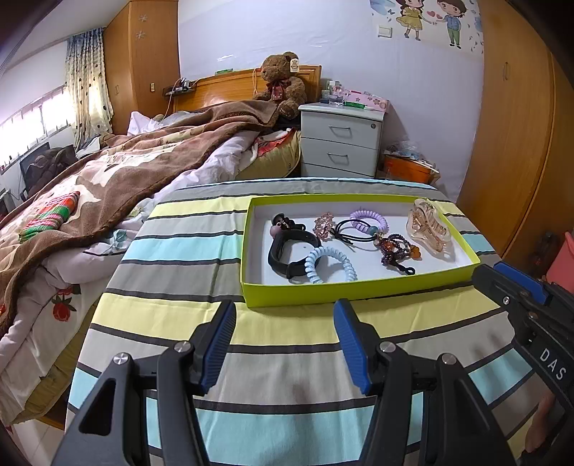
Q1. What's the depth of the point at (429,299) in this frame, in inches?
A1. The camera is 7.7 in from the point at (429,299).

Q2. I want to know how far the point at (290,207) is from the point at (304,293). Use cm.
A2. About 14.9 cm, straight-line.

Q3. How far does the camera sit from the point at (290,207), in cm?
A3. Its depth is about 30.1 cm.

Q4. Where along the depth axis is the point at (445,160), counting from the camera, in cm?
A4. I'd estimate 107.0 cm.

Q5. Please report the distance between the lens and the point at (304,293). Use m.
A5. Depth: 0.187 m.

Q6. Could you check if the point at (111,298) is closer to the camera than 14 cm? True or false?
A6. false

